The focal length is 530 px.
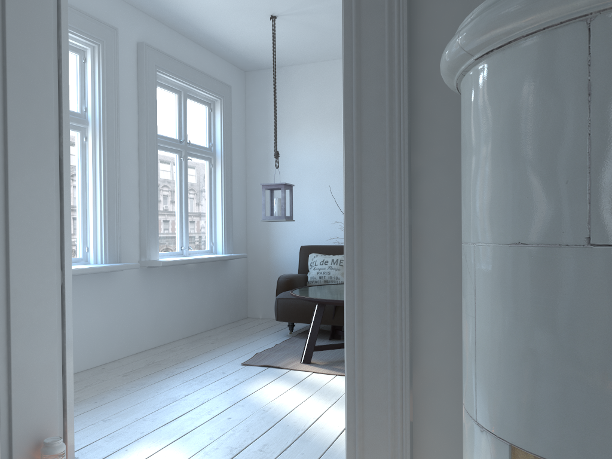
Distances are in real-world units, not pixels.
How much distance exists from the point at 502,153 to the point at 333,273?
4336 millimetres

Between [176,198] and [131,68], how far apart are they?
4.00 feet

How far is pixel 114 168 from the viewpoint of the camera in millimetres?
3988

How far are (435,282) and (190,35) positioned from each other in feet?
14.1

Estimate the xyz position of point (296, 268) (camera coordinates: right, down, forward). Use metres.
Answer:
(-0.11, 0.32, 5.85)

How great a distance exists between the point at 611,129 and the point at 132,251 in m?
4.00

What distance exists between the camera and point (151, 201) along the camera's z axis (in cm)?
439

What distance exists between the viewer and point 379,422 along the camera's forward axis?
4.58ft

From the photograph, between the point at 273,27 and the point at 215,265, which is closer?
the point at 273,27

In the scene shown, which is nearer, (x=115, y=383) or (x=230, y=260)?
(x=115, y=383)

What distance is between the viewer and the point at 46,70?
210cm

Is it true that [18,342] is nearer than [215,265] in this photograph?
Yes

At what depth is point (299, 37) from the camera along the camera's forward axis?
5.02 m

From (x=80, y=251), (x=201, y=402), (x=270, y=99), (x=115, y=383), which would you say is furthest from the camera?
(x=270, y=99)

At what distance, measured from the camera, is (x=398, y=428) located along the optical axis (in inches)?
54.2

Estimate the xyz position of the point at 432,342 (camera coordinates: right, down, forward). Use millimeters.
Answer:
(333, 273, 1395)

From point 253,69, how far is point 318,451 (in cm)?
466

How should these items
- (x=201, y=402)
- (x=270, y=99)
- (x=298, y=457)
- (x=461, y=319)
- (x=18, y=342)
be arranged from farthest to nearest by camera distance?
(x=270, y=99) > (x=201, y=402) > (x=298, y=457) > (x=18, y=342) > (x=461, y=319)

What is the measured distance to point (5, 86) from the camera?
1.94m

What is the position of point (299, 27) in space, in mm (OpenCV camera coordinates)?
(-56, -1902, 4754)

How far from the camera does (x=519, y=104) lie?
81cm

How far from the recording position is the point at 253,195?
19.8 feet

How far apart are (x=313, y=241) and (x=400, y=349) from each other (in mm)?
4414
